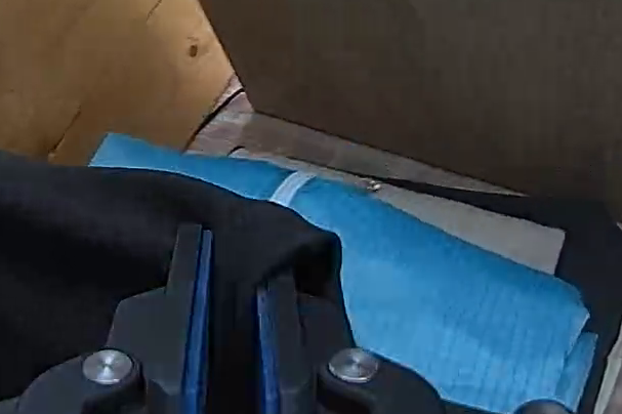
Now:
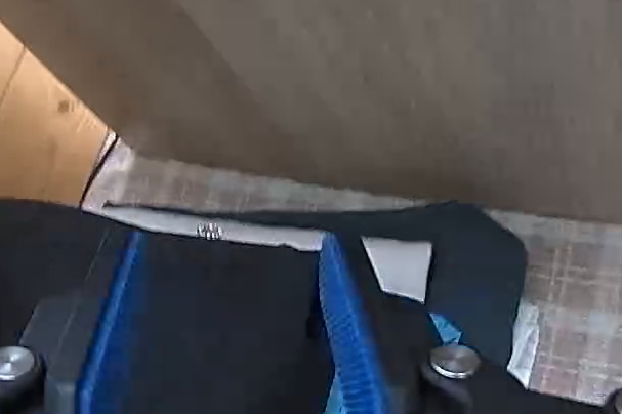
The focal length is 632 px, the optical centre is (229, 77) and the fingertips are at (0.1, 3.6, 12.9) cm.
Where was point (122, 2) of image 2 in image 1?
out of view
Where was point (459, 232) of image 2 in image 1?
[583, 230]
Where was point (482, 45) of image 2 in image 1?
out of view
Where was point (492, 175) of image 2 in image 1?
[620, 186]
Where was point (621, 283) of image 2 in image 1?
out of view
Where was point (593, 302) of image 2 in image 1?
out of view
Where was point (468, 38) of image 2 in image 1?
out of view
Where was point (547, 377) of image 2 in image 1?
out of view
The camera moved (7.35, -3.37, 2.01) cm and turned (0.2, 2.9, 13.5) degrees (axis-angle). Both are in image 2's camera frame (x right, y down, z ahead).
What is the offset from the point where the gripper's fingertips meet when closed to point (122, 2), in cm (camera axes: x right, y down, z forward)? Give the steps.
Match in image 1: out of view, so can't triangulate
Depth by eye ~ 30.1 cm
Right of the camera = (x - centre x) * depth / focal length = (122 - 229) * 30.1 / 632 = -5.1 cm
Down from the camera = (y - centre y) * depth / focal length = (2 - 77) * 30.1 / 632 = -3.6 cm
From the fingertips = (right, down, depth) - fingertips = (-5.1, -3.6, 30.1) - (0.1, 3.6, 12.9) = (-5.2, -7.2, 17.2) cm
Would the fingertips close on that exact spot? no
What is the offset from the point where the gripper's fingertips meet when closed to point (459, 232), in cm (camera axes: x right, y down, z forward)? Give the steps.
Match in image 1: (583, 230)
Lens distortion: too large to triangulate
Depth by eye ~ 26.6 cm
Right of the camera ~ 10.4 cm
Down from the camera ~ 7.0 cm
From the fingertips = (right, down, depth) - fingertips = (10.4, 7.0, 26.6) - (0.1, 3.6, 12.9) = (10.3, 3.4, 13.7) cm
Would the fingertips close on that exact spot? no
